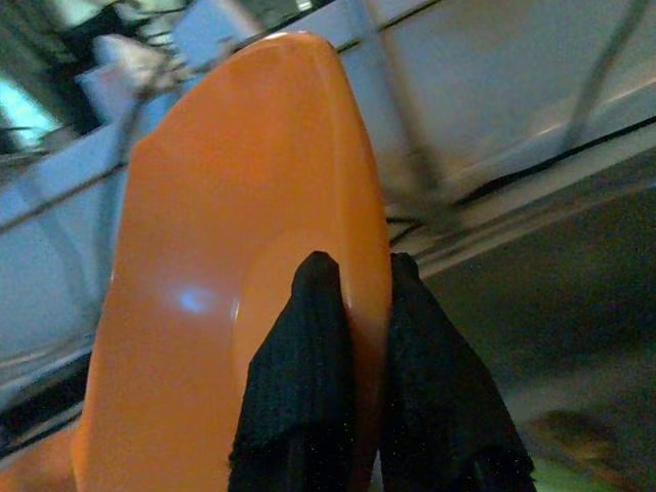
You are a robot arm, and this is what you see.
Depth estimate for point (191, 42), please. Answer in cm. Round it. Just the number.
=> 35
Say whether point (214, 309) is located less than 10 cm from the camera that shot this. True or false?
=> false
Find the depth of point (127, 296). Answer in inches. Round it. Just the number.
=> 9
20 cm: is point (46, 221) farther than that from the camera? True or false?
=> true
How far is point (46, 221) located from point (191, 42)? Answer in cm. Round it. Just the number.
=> 24
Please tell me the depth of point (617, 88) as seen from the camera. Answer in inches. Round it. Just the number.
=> 16
